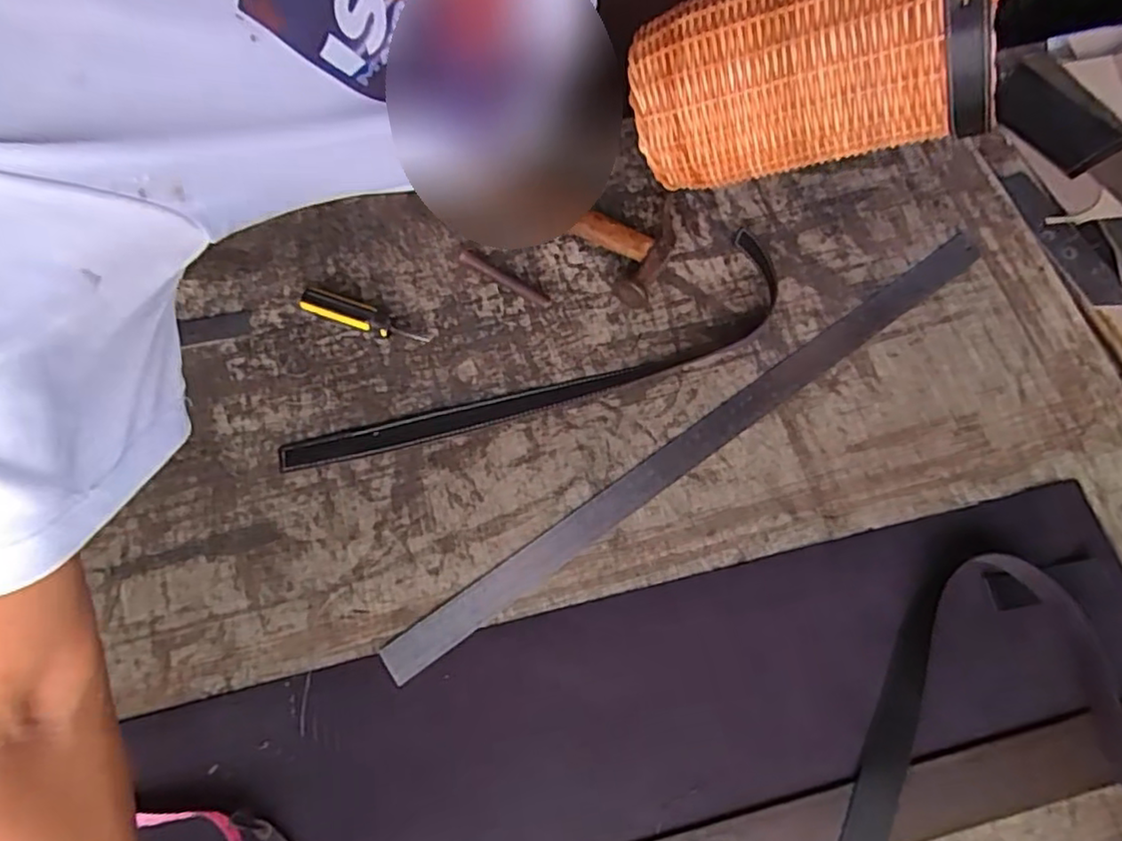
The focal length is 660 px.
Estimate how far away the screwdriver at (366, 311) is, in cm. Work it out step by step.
Edge pixels: (301, 296), (431, 340)
Actual size across the line of sight: about 12.0 cm
Size in the image = sqrt((431 - 301)^2 + (340 - 296)^2) = 137 px
Depth = focal length * actual size / size in the image = 660 * 12.0 / 137 = 57.8 cm
